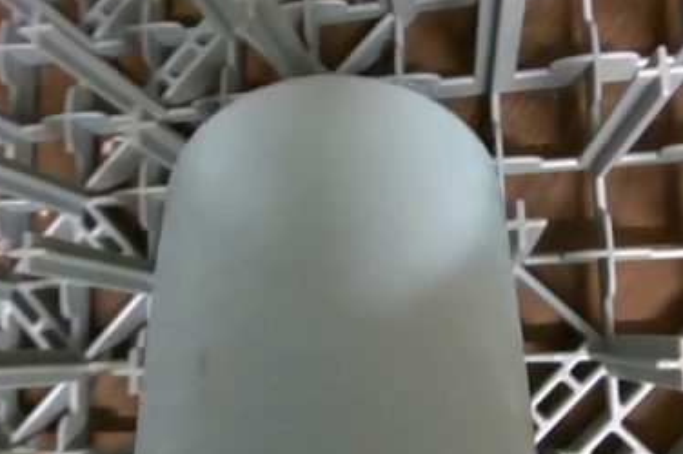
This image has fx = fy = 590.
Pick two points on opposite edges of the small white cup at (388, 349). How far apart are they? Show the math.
Real size ≈ 5.8 cm
Opposite edges: (148, 349), (522, 349)
Apparent size = 522 - 148 = 374 px
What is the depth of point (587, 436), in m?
0.219
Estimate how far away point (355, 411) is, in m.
0.074
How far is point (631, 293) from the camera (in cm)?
22.4
